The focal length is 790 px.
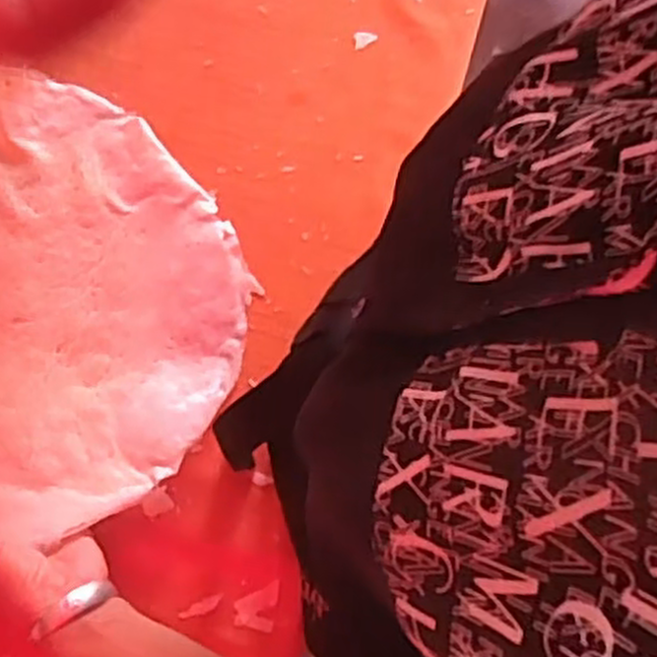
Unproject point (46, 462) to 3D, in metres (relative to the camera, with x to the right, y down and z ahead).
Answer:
(-0.191, 0.090, 0.506)

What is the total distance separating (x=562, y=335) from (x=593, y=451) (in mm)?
39

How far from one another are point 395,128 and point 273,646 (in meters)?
0.39

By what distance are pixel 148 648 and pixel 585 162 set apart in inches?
12.73

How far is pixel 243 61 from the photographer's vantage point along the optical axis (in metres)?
0.61

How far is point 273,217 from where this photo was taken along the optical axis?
23.35 inches

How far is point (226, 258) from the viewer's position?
22.43 inches

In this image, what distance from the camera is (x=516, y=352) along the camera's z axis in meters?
0.28

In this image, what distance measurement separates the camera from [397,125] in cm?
62.5

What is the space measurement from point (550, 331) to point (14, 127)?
444mm

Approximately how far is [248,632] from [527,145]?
378mm

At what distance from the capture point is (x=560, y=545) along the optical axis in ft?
0.84

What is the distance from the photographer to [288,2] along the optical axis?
621 mm

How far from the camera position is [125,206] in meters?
0.57

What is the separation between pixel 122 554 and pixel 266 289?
0.21m

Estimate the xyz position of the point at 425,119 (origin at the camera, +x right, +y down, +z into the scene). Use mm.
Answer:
(66, -161, 634)

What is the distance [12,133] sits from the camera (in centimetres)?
55.8

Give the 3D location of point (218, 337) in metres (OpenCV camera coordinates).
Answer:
(-0.082, 0.005, 0.562)
